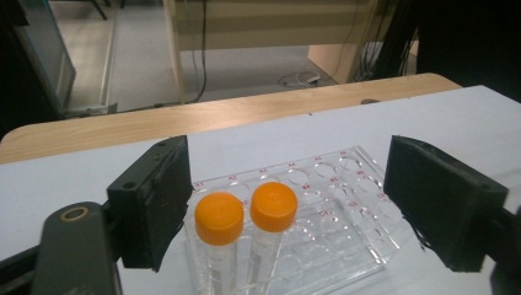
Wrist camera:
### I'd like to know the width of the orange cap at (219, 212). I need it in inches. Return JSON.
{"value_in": 0.7}

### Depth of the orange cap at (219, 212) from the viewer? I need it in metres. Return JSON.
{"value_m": 0.111}

